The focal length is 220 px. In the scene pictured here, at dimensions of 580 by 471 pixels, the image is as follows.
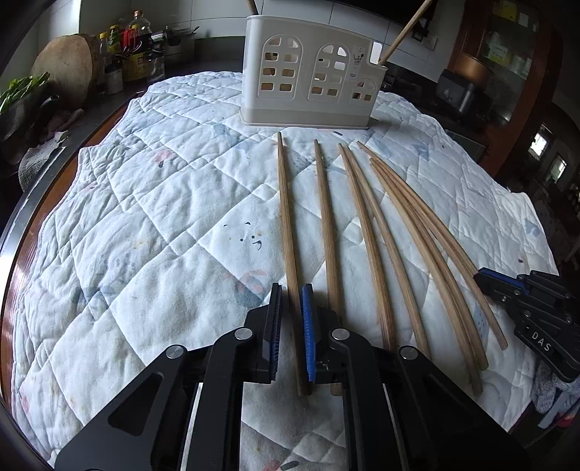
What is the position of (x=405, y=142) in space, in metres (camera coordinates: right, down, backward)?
(0.181, -0.147, -0.305)

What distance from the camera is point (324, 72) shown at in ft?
0.697

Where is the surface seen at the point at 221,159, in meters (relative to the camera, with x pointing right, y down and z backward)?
(-0.068, -0.071, -0.198)

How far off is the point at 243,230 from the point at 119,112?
1.401 ft

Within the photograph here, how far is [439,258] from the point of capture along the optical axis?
0.502 ft

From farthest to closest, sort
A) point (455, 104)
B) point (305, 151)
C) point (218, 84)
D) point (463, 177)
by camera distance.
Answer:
point (455, 104)
point (218, 84)
point (463, 177)
point (305, 151)

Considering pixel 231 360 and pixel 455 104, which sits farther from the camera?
pixel 455 104

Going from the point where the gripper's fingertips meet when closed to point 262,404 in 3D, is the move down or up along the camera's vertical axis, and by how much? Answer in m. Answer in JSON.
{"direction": "down", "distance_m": 0.049}

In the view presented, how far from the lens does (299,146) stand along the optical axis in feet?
0.751

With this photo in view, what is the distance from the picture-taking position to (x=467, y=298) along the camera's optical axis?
0.450 feet

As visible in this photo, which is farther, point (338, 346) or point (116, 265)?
point (116, 265)

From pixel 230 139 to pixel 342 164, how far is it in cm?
12.4

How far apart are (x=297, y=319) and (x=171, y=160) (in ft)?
0.617

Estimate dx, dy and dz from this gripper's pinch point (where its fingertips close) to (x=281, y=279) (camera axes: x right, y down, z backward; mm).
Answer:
(-6, -8, -2)

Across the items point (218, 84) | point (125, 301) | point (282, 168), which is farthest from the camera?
point (218, 84)

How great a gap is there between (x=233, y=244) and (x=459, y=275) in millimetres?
186

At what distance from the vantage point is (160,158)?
0.631 ft

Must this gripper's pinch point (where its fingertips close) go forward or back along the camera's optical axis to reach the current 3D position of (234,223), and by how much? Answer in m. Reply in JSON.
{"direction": "forward", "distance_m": 0.022}

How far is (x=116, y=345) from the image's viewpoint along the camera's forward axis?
86 mm

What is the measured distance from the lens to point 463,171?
0.298m

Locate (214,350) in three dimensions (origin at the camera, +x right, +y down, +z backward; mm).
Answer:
(-27, 40, -67)

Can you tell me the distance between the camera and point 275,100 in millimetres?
232

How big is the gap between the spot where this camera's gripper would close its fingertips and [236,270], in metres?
0.036

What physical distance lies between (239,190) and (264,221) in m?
0.039

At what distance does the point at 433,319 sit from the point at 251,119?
27.7cm

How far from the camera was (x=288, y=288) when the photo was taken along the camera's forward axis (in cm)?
12.7

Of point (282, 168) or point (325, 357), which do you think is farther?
point (282, 168)
